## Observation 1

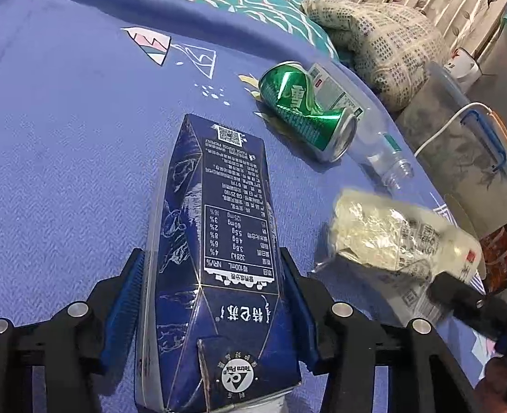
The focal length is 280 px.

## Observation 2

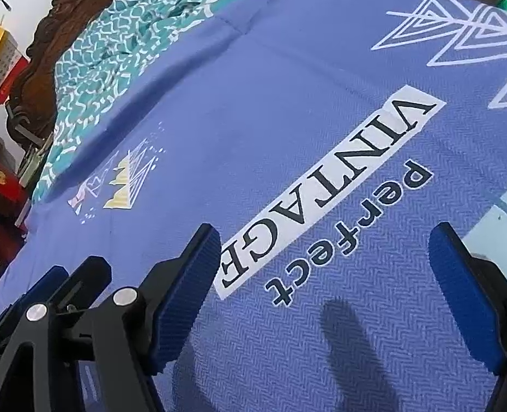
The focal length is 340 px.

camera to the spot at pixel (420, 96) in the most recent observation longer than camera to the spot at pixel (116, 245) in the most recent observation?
No
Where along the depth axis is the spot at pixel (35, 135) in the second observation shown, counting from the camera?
About 191.3 centimetres
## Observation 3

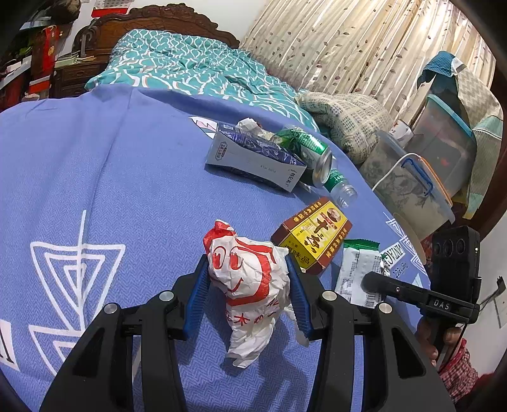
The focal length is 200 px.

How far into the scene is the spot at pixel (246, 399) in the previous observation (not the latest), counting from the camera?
About 15.2 centimetres
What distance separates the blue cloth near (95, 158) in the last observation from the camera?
About 15.8 centimetres
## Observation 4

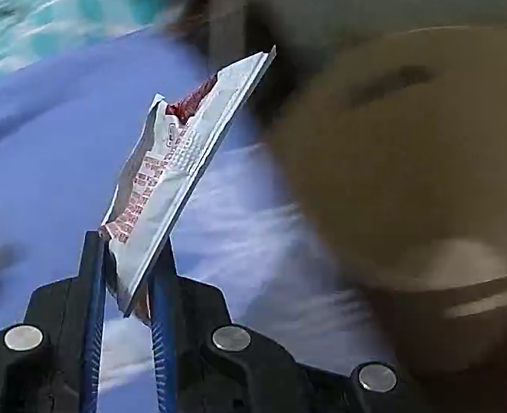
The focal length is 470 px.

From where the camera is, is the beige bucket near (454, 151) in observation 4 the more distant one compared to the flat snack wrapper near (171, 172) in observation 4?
Yes
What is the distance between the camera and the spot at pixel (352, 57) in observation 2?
About 23.8 centimetres
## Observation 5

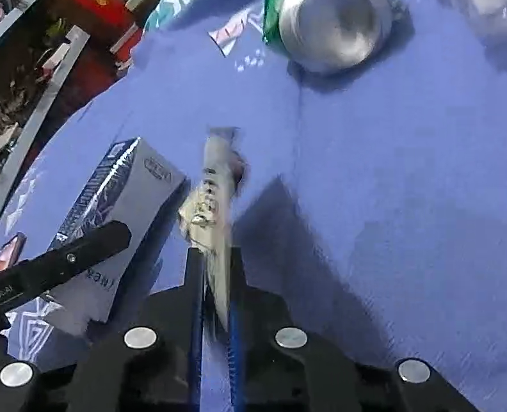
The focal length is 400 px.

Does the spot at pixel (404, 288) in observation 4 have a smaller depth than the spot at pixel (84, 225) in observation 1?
No
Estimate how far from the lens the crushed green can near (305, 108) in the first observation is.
About 23.9 centimetres
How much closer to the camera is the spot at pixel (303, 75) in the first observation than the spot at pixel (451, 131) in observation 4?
11.9 centimetres
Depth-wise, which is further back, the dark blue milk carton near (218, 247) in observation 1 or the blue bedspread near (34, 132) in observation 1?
The blue bedspread
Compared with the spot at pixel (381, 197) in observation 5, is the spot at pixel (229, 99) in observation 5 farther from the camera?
Yes
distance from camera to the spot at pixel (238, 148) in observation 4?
About 30.8 centimetres
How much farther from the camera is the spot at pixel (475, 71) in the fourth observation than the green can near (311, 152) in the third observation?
8.8 centimetres
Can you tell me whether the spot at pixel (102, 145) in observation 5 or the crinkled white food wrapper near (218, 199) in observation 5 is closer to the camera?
The crinkled white food wrapper near (218, 199) in observation 5
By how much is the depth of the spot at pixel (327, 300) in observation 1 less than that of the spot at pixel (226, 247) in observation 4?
16.5 centimetres
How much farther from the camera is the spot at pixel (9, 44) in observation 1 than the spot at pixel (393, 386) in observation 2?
3.5 centimetres
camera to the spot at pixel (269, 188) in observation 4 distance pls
About 27.0 centimetres
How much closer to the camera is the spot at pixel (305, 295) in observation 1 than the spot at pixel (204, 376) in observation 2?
8.4 centimetres
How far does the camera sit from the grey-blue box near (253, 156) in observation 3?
About 22.3 centimetres
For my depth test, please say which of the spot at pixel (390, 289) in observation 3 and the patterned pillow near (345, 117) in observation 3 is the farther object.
The patterned pillow near (345, 117) in observation 3
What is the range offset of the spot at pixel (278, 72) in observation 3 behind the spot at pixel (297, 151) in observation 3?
About 123.6 centimetres
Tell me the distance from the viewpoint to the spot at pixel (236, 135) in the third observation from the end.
About 20.9 centimetres
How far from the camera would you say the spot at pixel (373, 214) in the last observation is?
About 16.2 centimetres
